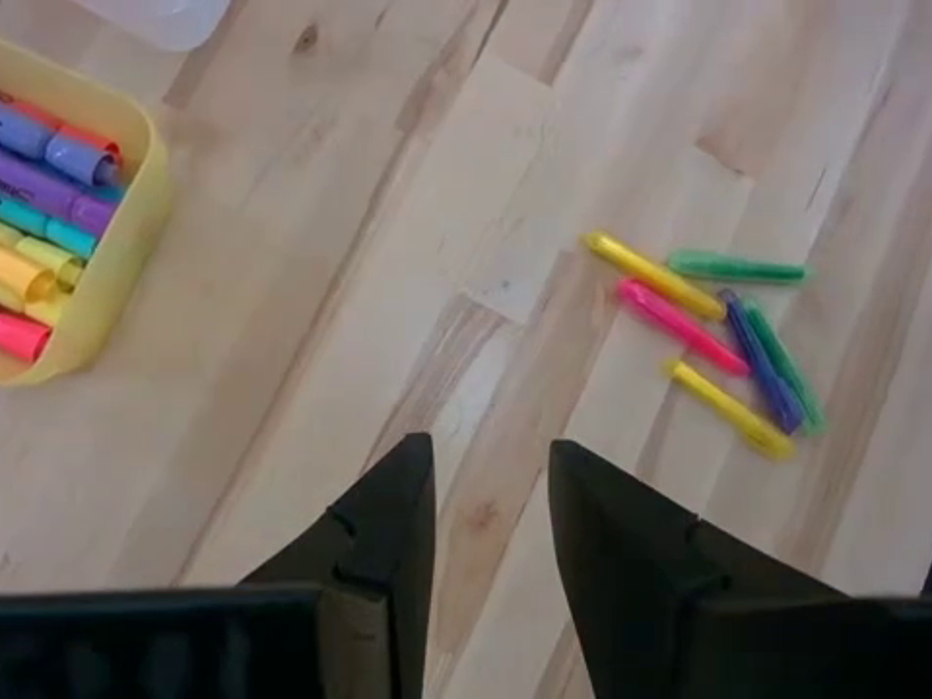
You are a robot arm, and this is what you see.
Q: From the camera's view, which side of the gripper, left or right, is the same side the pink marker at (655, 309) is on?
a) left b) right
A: b) right
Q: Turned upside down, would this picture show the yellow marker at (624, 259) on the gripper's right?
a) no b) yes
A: a) no
